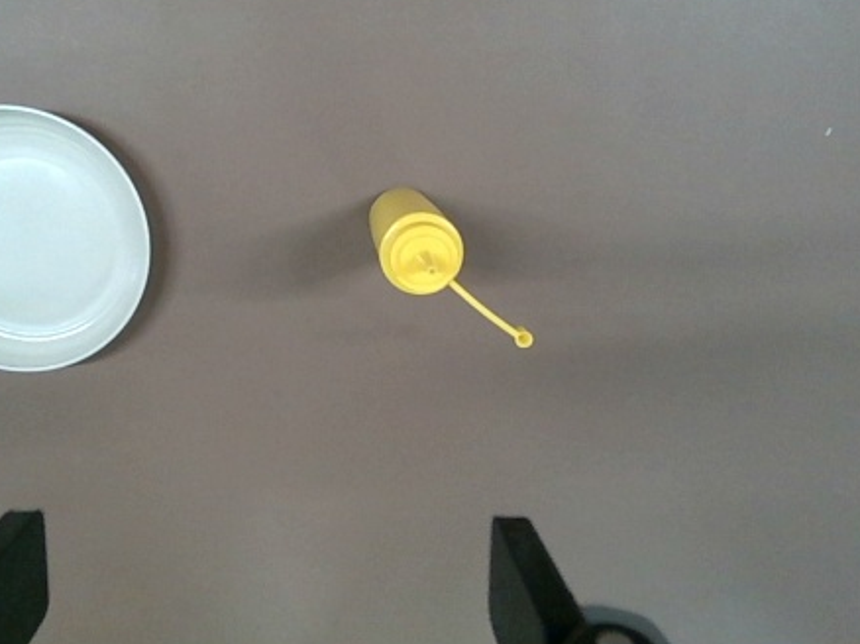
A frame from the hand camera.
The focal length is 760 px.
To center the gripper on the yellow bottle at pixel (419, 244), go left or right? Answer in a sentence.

The side of the gripper that the yellow bottle at pixel (419, 244) is on is the right.

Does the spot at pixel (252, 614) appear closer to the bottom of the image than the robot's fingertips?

Yes.

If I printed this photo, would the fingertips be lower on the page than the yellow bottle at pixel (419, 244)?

Yes.

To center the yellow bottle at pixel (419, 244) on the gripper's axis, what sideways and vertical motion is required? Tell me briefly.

Shift 2.6 in right and 1.4 in up.

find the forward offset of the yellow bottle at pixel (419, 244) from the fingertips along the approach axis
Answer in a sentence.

Along the gripper's pointing direction, the yellow bottle at pixel (419, 244) lies ahead of the fingertips by 10.5 in.

